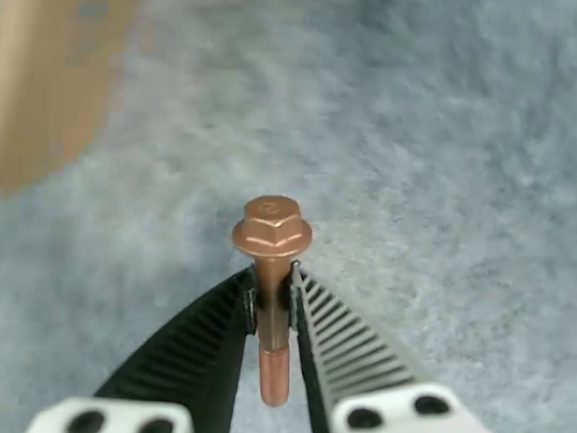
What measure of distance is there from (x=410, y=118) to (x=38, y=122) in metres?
0.101

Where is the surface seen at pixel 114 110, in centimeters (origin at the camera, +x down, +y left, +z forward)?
(-3.4, 5.5, 13.4)

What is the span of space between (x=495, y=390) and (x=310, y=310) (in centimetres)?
11.0

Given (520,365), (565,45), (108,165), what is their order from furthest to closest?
(520,365) > (108,165) > (565,45)

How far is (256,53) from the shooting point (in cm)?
12.4

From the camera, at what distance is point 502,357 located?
0.163 metres

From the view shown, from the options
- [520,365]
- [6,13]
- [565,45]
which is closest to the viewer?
[6,13]

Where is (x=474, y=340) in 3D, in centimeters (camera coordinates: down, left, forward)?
(4.7, -7.1, 16.1)

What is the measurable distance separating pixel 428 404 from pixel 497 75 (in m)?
0.095

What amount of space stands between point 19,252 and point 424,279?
0.150 metres

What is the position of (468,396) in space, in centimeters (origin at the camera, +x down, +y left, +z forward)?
(7.3, -7.3, 17.2)

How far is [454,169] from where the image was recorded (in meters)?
0.136

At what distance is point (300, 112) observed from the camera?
0.131m

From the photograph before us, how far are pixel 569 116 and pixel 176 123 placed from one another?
0.393ft

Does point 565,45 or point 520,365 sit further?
point 520,365

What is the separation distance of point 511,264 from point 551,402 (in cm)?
6.9

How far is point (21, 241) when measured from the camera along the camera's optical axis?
0.157m

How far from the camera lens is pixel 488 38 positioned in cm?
11.9

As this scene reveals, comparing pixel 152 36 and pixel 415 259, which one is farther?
pixel 415 259

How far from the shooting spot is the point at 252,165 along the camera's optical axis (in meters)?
0.139

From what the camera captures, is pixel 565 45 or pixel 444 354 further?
pixel 444 354

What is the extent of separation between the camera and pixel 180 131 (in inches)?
5.34

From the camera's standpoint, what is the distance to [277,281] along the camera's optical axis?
0.121 meters
